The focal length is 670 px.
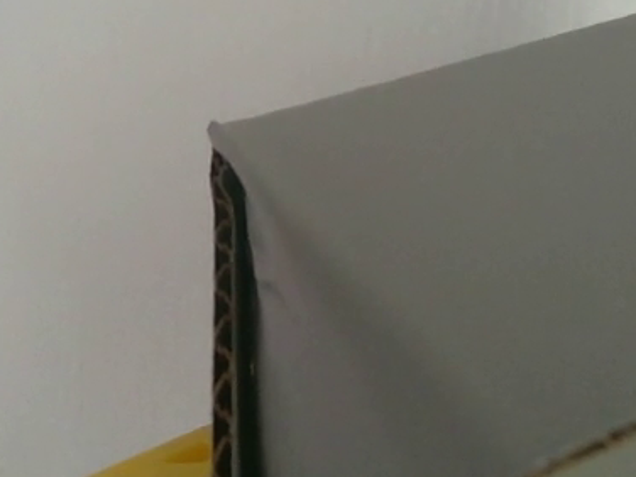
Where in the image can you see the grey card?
[501, 352]

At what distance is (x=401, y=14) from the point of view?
0.214m

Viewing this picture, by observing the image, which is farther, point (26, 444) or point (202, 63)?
point (26, 444)

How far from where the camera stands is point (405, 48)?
21.6 centimetres

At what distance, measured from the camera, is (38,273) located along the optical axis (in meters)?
0.231

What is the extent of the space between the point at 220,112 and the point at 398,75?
59 mm

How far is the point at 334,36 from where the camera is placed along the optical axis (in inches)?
8.47

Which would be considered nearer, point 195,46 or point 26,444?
point 195,46

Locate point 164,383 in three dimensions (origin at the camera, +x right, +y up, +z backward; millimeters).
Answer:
(-55, -52, -236)

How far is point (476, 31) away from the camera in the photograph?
0.703 feet

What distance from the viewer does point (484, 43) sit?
0.215 m

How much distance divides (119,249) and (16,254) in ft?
0.128

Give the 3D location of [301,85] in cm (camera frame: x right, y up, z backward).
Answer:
(-0.6, 5.0, -21.8)

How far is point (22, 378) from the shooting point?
23.8 cm

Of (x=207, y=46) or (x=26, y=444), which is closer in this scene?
(x=207, y=46)

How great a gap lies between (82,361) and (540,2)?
0.197m

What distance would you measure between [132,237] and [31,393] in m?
0.072

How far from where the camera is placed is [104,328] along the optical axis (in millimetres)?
233
